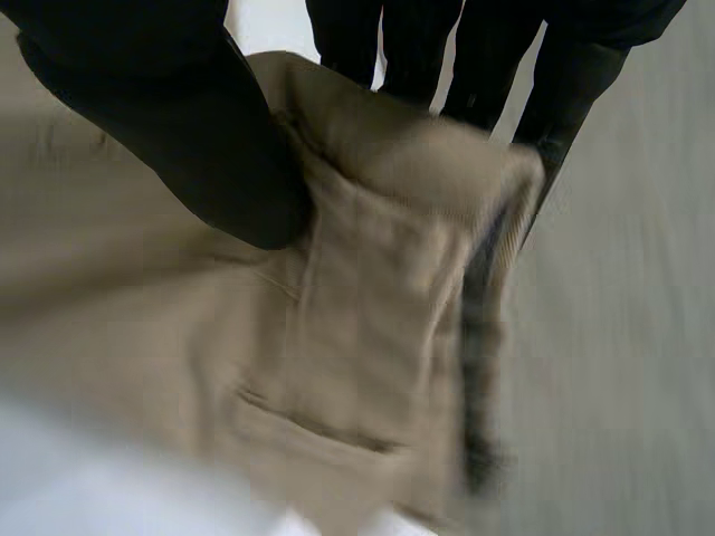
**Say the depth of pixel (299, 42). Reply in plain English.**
The distance from the camera to pixel (299, 42) is 0.436m.

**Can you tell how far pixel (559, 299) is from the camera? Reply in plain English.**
Along the camera's viewing axis, pixel (559, 299) is 0.593m out.

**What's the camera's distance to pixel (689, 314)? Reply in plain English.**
The range from the camera to pixel (689, 314) is 0.529m.

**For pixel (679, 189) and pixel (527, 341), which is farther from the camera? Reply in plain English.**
Of the two, pixel (679, 189) and pixel (527, 341), the farther is pixel (527, 341).

